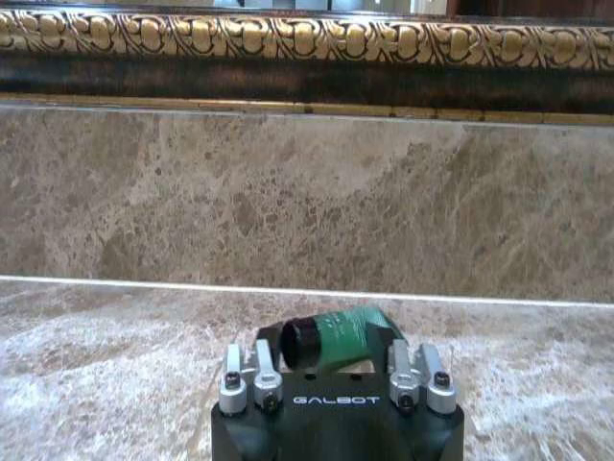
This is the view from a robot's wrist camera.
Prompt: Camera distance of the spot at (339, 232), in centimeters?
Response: 28.4

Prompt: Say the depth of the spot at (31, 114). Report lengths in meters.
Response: 0.269

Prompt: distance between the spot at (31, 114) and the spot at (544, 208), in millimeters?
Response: 453

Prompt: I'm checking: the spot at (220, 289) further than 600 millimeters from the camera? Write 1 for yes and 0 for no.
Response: 0

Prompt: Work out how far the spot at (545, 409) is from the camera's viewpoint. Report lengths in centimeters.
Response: 19.5

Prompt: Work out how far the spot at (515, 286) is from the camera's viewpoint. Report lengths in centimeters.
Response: 29.0

